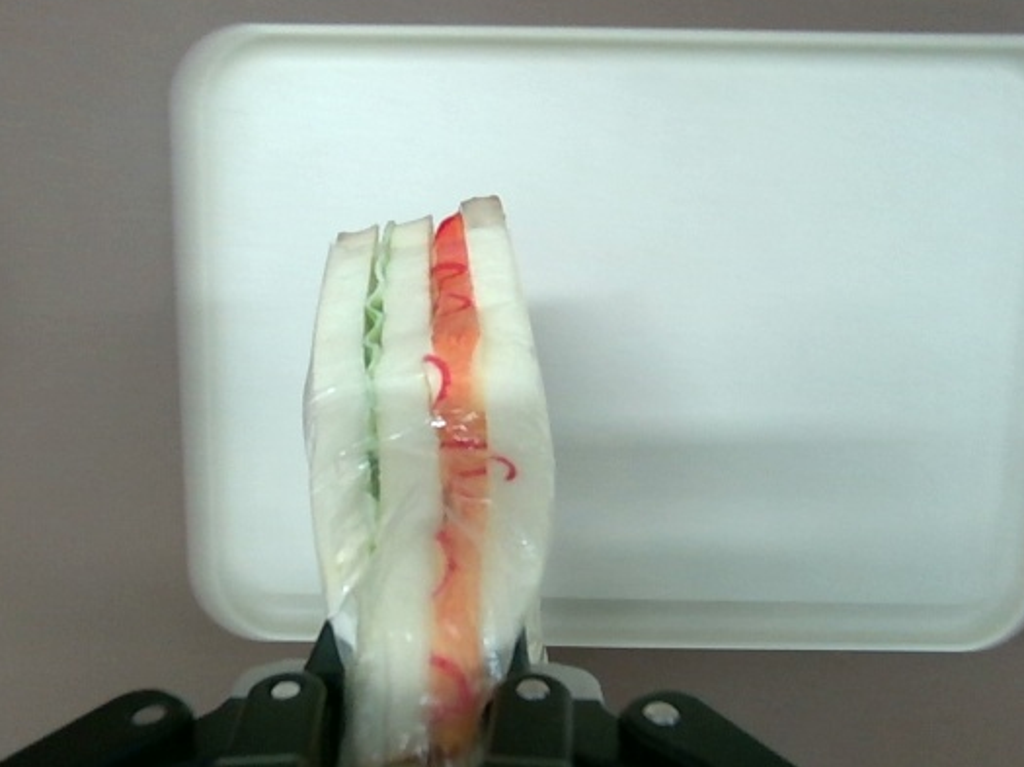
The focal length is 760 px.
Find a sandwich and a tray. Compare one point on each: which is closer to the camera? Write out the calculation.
Sandwich: at (430, 494), depth ≈ 15.9 cm
Tray: at (738, 299), depth ≈ 32.9 cm
Compare the depths: 15.9 < 32.9
Closer: sandwich
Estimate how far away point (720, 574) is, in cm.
34.6
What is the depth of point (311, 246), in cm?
32.8
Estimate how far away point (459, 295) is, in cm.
19.1
